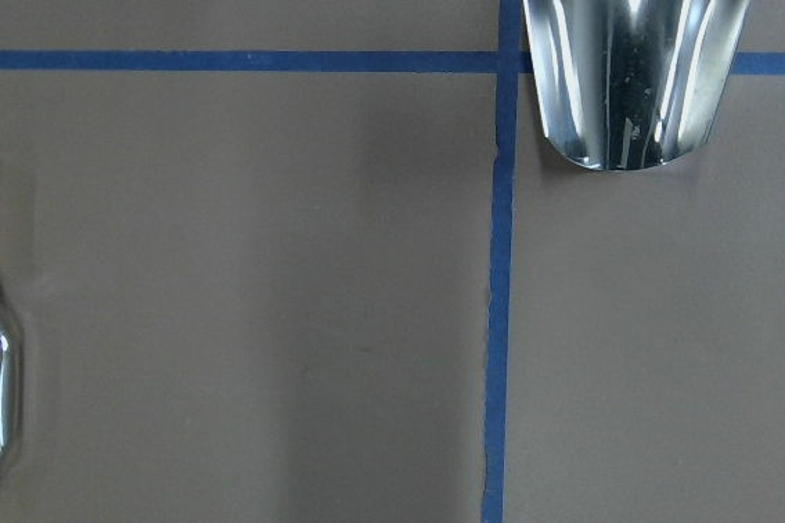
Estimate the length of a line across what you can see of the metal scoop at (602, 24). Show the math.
True size ≈ 8.9 cm
Opposite edges: (526, 24), (742, 24)
Size in pixels = 742 - 526 = 216 px
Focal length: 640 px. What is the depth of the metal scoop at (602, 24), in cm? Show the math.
Distance from the camera = focal length · true size / size in pixels = 640 · 8.9 / 216 = 26.4 cm
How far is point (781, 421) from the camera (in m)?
0.286
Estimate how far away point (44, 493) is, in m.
0.327
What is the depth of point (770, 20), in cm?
28.7
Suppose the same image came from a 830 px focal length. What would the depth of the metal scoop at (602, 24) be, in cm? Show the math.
Distance from the camera = focal length · true size / size in pixels = 830 · 8.9 / 216 = 34.2 cm
